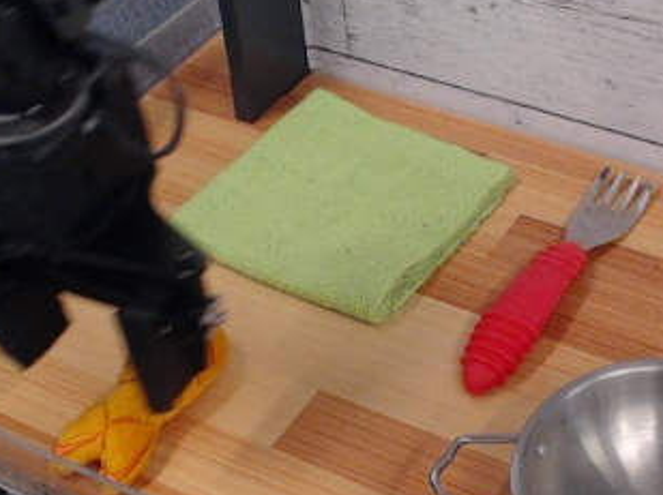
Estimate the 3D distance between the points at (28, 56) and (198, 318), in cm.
9.0
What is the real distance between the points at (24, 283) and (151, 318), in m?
0.072
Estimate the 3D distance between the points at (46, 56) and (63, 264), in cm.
7.7
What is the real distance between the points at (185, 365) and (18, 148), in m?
0.100
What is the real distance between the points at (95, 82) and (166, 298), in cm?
6.5
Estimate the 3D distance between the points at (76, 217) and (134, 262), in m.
0.022
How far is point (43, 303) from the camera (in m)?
0.443
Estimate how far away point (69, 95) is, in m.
0.360
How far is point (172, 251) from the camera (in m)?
0.381
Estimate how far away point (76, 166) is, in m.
0.374
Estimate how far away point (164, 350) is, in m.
0.395
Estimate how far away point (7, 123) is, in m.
0.352
